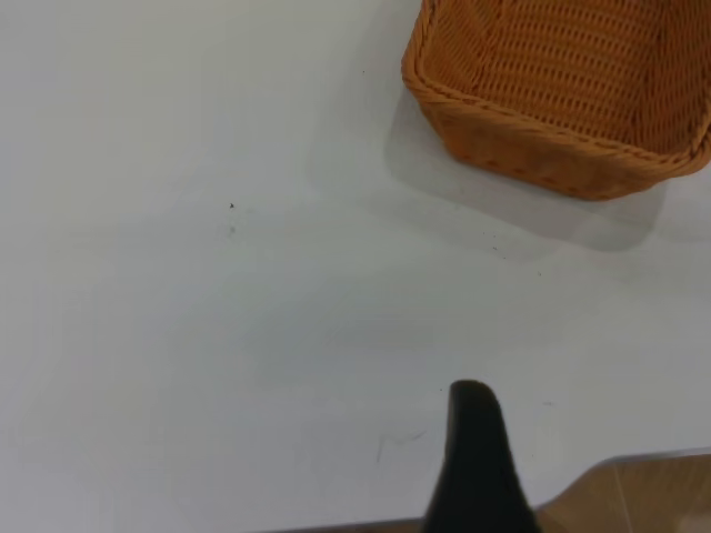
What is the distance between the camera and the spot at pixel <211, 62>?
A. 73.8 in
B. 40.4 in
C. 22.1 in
C
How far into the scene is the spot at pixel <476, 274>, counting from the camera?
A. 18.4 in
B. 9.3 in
A
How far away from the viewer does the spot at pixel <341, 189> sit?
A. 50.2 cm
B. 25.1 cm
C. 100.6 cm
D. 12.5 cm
A
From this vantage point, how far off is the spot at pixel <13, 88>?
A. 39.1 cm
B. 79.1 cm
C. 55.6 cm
C
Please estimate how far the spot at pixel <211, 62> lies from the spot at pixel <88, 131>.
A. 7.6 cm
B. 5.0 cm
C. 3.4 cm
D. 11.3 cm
D
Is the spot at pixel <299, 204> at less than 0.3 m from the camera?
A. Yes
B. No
B
